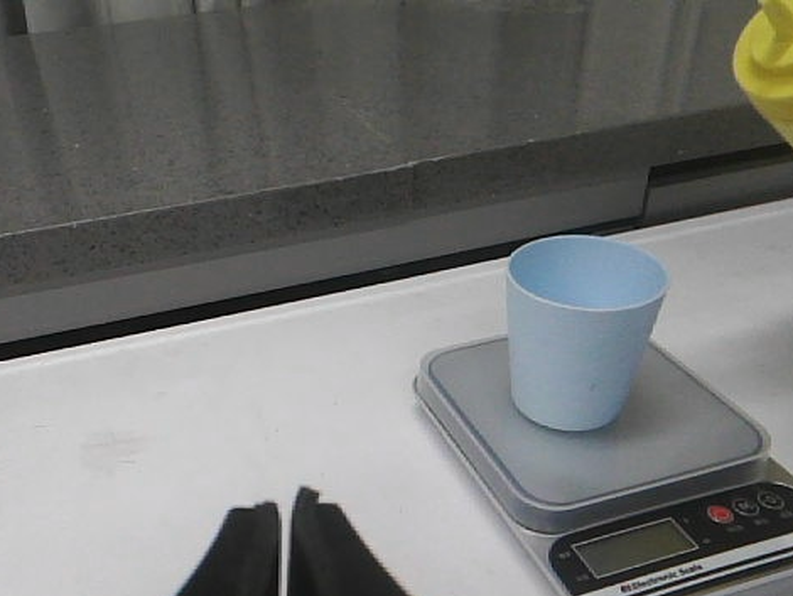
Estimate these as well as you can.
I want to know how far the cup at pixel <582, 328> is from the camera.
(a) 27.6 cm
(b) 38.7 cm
b

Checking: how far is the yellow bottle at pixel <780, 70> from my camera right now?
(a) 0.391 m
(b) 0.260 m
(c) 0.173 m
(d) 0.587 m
a

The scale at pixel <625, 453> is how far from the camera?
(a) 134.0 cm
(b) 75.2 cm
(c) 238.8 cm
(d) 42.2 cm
d

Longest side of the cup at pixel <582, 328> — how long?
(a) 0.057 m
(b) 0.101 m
b

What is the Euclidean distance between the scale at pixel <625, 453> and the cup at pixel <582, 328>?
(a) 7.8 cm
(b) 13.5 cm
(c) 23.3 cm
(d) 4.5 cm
a

